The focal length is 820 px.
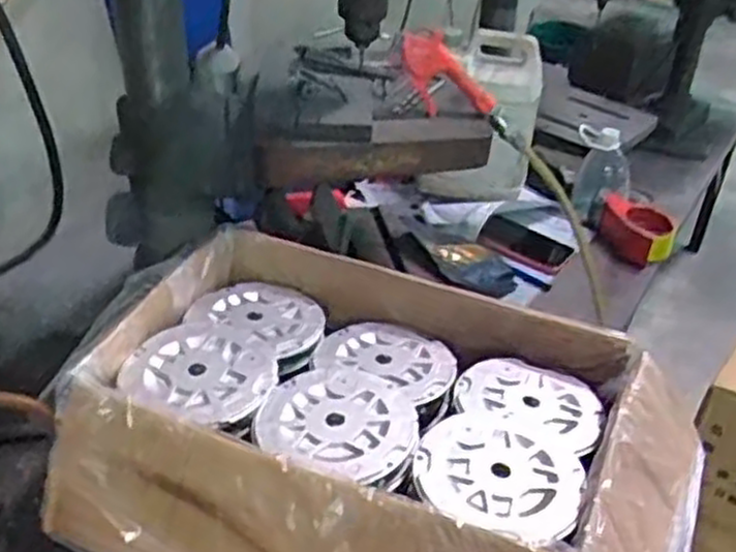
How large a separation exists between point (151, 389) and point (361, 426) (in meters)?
0.187

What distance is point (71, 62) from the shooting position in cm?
135.7

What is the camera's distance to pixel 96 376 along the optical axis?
70.3 centimetres

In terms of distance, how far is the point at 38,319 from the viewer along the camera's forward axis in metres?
1.129

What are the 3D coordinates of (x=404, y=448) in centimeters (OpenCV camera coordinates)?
(3.1, 14.3, 67.9)

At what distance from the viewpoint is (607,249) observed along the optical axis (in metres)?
1.239

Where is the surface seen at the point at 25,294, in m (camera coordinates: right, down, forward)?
(-0.474, 0.025, 1.144)

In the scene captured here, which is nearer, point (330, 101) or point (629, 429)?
point (629, 429)

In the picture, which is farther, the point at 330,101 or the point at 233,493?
the point at 330,101

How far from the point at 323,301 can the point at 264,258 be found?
77mm

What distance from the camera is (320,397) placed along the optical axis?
28.35 inches

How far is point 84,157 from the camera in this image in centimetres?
148.9

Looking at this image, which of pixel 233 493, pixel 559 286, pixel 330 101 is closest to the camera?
pixel 233 493

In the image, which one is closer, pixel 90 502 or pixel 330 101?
pixel 90 502

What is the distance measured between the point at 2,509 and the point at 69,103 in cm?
80.3

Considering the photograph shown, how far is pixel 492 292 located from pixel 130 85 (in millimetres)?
564

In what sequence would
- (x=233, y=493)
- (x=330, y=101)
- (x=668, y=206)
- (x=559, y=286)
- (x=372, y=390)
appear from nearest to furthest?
(x=233, y=493)
(x=372, y=390)
(x=330, y=101)
(x=559, y=286)
(x=668, y=206)

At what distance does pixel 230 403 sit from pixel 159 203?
0.350m

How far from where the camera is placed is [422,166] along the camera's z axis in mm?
867

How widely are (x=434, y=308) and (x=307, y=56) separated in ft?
1.178

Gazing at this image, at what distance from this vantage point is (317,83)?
35.78 inches

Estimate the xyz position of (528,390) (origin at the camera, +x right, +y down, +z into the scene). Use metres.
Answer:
(0.149, 0.106, 0.753)

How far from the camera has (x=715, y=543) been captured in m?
1.112
